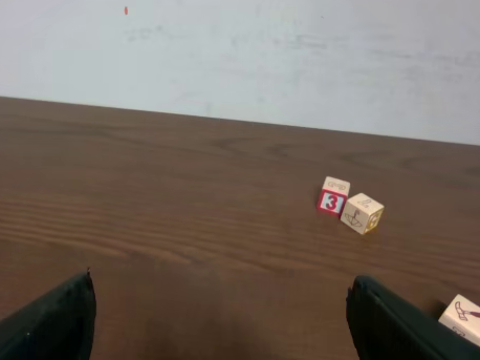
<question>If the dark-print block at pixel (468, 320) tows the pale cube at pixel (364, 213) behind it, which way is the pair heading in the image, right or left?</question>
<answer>Right.</answer>
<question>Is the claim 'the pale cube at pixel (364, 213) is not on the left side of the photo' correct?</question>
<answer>Yes.</answer>
